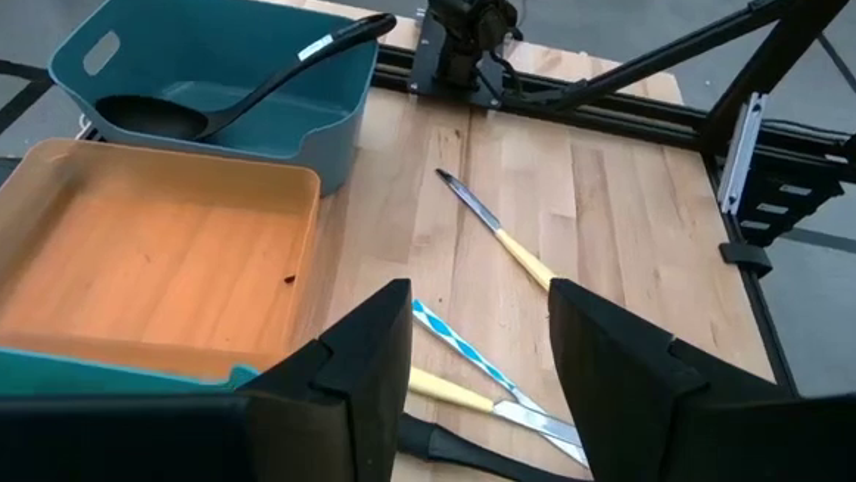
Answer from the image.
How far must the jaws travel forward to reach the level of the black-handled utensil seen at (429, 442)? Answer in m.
0.189 meters.
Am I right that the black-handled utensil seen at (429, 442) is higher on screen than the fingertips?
No.
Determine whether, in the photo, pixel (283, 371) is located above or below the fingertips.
Below.
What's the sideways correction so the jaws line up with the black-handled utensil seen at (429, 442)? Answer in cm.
1.8 centimeters left.
